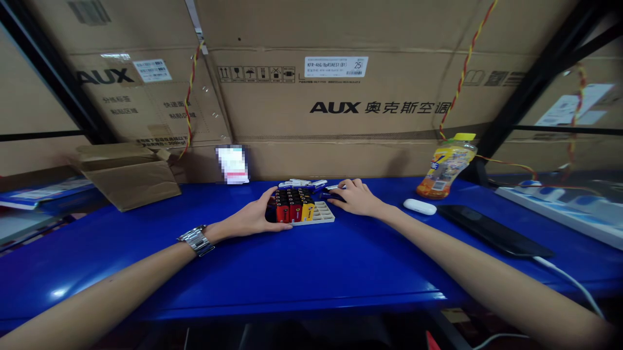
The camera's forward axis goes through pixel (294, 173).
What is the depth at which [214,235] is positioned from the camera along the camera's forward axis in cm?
23.8

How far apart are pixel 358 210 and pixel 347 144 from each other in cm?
26.9

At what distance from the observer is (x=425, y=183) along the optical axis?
0.410m

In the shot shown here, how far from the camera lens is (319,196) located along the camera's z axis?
0.408 m

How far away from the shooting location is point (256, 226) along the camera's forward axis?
0.877 ft

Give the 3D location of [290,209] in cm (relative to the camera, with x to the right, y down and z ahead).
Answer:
(-0.8, 9.0, 28.6)

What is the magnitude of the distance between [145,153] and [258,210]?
1.314 ft

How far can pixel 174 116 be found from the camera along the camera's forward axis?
1.300ft

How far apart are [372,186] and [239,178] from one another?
42.8 cm

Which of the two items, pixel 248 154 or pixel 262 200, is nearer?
pixel 262 200

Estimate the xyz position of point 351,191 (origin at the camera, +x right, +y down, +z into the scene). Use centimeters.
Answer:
(12.9, 5.3, 33.9)

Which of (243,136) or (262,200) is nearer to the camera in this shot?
(262,200)

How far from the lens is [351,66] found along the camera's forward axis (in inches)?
13.83

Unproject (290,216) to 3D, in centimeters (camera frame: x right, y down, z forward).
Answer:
(-0.8, 11.2, 29.7)

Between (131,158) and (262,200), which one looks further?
(131,158)

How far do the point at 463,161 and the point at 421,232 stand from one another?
0.259 m

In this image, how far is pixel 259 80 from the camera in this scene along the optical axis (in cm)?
37.0

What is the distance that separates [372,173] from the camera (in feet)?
1.748

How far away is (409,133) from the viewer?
451mm

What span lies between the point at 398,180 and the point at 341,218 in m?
0.357

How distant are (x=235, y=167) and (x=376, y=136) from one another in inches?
17.91
